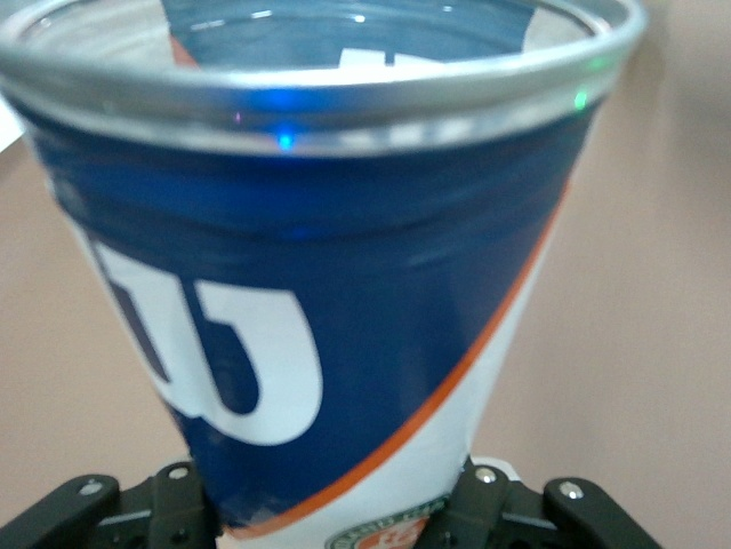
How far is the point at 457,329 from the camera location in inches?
8.55

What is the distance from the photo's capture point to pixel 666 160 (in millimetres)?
497

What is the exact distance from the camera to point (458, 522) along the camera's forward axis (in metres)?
0.09

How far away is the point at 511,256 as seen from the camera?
0.18 metres

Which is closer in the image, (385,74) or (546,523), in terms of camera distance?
(546,523)

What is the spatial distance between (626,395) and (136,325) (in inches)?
14.29

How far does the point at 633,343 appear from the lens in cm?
36.7

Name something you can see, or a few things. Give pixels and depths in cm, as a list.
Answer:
- blue-and-white ball can [331,286]: 8.2 cm

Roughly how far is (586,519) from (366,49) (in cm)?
17.6

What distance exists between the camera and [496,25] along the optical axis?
19.8 cm

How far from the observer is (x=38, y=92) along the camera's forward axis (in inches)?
4.35

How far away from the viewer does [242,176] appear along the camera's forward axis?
0.08 metres

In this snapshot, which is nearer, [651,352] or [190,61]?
[190,61]

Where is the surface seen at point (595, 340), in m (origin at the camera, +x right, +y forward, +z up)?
(0.188, 0.366, -0.050)

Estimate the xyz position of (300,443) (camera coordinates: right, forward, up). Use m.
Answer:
(-0.013, 0.084, -0.031)

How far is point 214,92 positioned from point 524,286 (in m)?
0.15

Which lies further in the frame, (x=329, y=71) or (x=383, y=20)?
(x=383, y=20)

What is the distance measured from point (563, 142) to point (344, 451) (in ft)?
0.61
